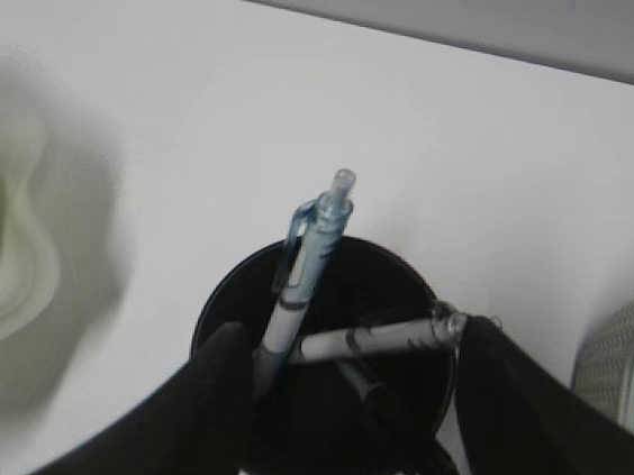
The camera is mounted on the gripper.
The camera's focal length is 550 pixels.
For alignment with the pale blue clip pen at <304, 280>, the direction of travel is left.
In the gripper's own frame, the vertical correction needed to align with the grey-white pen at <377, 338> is 0.03 m down.
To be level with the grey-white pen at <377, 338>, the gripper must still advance 0.05 m.
